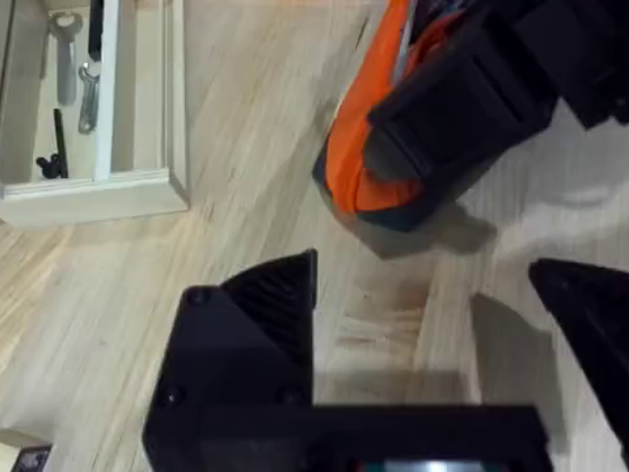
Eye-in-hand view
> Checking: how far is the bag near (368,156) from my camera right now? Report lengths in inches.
8.7 inches
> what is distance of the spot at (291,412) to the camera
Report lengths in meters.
0.081 meters
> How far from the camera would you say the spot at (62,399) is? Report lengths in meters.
0.276 meters
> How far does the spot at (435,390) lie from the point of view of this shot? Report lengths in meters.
0.268 meters
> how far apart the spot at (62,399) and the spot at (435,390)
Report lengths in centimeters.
21.4 centimeters
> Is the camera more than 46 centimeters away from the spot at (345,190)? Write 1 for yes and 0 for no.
0
